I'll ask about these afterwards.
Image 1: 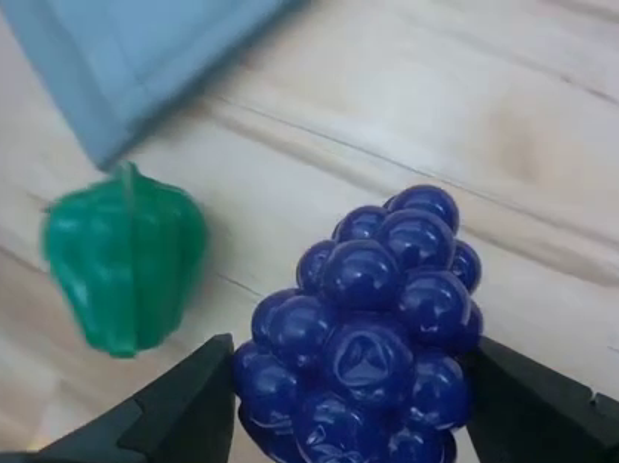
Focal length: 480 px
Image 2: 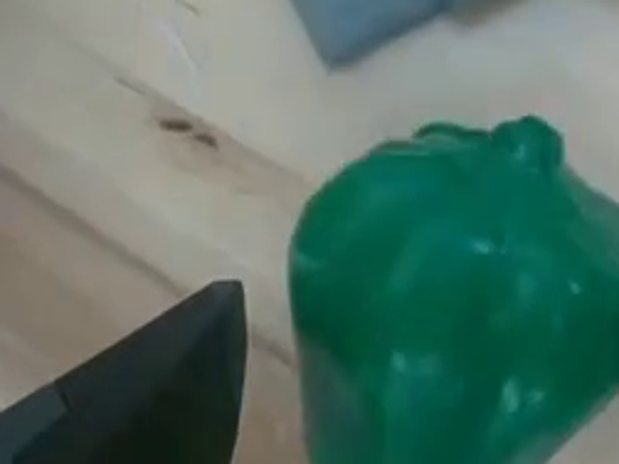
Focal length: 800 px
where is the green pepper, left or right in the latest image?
right

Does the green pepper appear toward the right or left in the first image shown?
left

